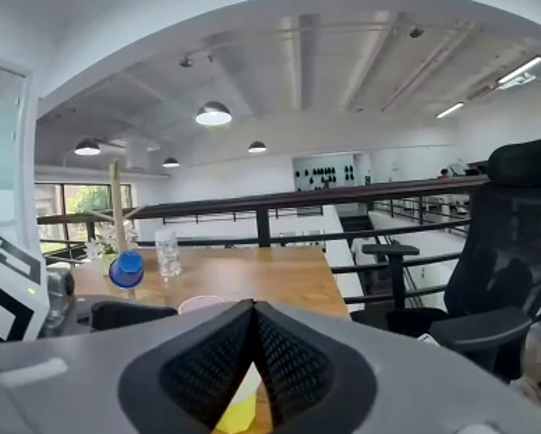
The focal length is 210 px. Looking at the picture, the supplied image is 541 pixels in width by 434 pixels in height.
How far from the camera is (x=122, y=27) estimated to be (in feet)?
3.224

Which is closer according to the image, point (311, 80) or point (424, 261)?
point (424, 261)

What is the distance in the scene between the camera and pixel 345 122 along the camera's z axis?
609.5cm

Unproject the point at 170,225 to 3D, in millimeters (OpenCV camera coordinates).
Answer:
(-3329, 317, 6615)

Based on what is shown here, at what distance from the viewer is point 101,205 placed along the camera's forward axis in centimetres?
525.1

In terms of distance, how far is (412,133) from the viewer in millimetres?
5764

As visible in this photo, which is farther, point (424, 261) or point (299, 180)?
point (299, 180)

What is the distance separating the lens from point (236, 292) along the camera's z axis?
515mm

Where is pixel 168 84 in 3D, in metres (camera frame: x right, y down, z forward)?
(-2.060, -2.675, 3.496)

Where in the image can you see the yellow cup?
(236,405)

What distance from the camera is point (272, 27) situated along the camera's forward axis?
2552 mm

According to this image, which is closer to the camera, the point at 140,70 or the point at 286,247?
the point at 286,247

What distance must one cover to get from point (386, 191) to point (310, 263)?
574 millimetres

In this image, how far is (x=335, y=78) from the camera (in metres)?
4.360

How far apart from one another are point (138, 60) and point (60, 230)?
5.438 meters

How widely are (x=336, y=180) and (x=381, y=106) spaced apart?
2868mm

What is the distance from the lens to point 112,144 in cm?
375.7

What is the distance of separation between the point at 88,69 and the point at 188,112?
418.8 centimetres
